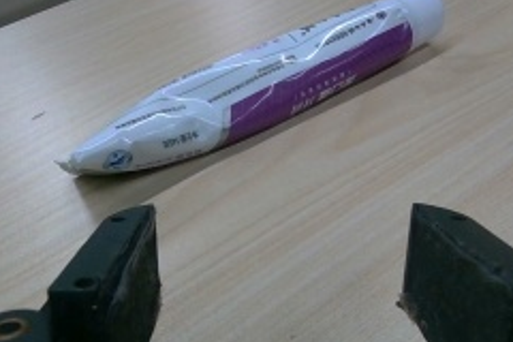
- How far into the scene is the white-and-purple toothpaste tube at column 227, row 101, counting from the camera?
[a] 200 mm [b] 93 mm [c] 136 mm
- [a] 200 mm
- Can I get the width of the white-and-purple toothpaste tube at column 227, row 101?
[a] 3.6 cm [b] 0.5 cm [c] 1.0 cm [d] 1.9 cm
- [a] 3.6 cm
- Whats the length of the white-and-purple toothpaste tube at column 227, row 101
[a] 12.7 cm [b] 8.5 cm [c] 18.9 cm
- [c] 18.9 cm
